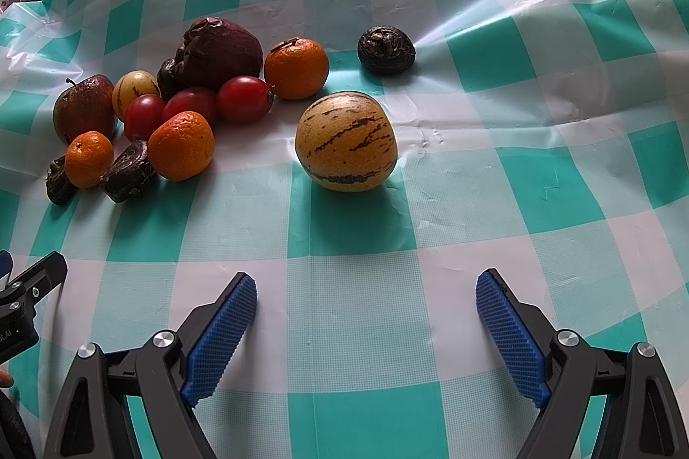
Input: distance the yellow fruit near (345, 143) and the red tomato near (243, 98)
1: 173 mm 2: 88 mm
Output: 2
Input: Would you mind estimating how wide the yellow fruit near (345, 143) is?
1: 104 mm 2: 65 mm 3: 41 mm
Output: 3
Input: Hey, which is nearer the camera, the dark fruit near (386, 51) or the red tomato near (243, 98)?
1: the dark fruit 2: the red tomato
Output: 2
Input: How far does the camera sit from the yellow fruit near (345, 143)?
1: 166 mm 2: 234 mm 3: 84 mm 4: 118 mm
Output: 4
